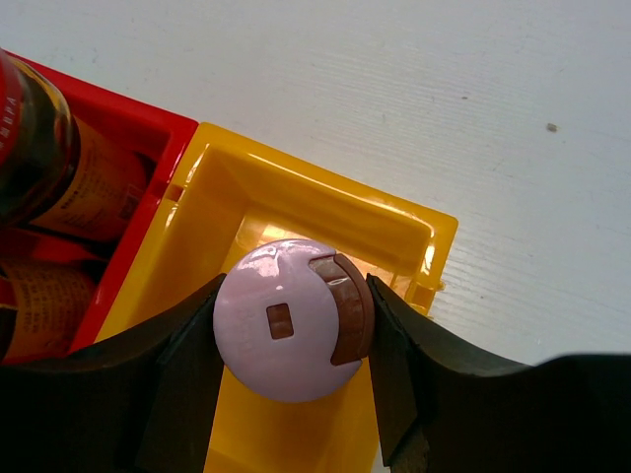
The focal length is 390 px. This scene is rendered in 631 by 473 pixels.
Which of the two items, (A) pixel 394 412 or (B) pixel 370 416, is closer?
(A) pixel 394 412

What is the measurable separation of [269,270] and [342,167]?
143 mm

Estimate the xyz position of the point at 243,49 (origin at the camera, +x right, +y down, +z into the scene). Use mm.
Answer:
(-50, -132, 264)

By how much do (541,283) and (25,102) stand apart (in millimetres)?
254

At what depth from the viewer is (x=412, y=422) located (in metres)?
0.07

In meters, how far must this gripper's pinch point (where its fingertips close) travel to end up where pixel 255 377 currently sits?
0.05

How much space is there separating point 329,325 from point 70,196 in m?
0.12

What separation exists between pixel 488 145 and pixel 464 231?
5.7 centimetres

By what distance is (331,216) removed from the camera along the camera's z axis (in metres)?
0.19

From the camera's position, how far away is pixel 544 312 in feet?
0.71

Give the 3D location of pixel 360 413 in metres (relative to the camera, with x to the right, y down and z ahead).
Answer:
(0.025, 0.096, 0.215)

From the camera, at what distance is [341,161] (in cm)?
24.4

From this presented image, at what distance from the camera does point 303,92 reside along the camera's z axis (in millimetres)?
254

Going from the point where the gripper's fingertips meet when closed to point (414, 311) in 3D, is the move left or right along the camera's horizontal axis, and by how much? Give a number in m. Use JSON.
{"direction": "right", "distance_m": 0.033}

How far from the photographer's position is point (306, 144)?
248 mm

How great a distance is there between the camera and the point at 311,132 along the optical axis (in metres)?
0.25

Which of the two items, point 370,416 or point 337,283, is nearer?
point 337,283

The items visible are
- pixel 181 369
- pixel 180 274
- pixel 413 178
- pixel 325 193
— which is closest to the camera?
pixel 181 369

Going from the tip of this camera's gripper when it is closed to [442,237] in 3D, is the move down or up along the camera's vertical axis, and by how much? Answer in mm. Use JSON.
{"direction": "up", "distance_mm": 18}

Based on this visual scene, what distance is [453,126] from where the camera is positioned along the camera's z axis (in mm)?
241

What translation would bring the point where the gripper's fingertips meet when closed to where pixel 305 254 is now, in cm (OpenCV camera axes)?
(0.3, -1.3, -3.3)

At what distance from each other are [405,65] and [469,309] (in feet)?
0.53

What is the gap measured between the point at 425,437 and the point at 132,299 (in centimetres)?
13.1

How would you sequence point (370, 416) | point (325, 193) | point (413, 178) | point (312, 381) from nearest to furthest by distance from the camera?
point (312, 381), point (325, 193), point (370, 416), point (413, 178)

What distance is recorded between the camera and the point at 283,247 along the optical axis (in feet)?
0.39

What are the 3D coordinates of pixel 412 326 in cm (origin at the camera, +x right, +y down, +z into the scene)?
(2.3, 2.0, 9.3)

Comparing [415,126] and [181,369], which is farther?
[415,126]
